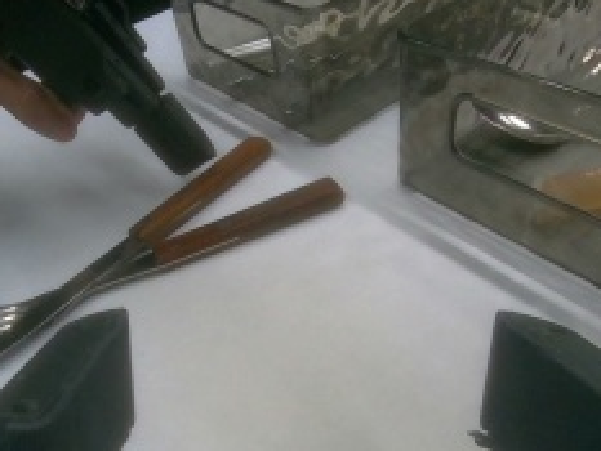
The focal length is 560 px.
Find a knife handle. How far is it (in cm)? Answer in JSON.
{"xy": [292, 207], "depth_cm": 27.5}
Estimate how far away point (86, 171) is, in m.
0.34
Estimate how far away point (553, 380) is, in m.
0.08
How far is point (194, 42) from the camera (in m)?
0.37
